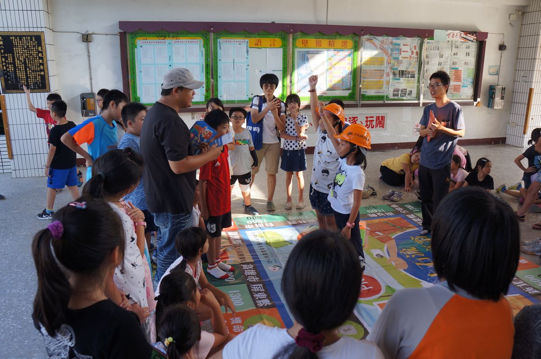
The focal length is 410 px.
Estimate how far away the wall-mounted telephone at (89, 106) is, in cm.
629.7
